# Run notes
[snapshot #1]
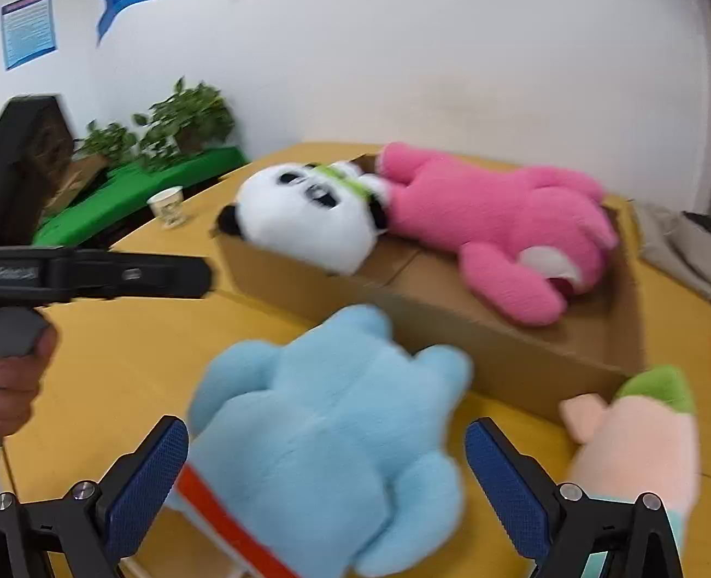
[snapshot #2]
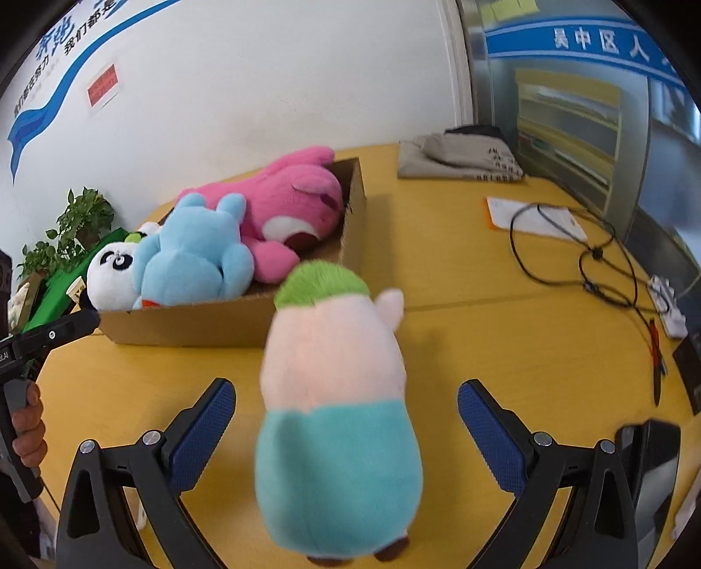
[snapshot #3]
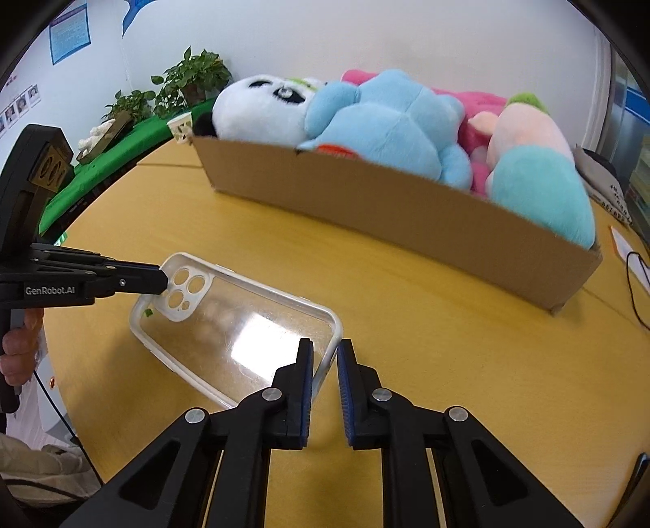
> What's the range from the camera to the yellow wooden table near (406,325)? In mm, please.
Roughly 171 mm.
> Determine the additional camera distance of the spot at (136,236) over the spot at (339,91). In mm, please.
Roughly 67 mm.
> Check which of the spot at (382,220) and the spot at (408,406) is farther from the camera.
The spot at (382,220).
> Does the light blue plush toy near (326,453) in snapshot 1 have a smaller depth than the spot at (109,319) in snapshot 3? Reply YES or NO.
YES.
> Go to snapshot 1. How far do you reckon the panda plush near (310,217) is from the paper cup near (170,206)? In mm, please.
Roughly 429 mm.
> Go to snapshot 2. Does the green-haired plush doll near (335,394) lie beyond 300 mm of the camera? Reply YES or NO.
NO.
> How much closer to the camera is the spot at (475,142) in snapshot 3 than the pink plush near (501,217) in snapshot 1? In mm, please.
122 mm.
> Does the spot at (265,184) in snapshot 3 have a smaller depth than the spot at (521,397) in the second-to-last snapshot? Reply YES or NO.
NO.
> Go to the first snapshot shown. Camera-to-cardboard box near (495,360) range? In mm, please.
Roughly 229 mm.
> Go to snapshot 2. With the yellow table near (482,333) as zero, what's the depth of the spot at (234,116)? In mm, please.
Roughly 493 mm.
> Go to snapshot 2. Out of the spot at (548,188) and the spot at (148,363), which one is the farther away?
The spot at (548,188).
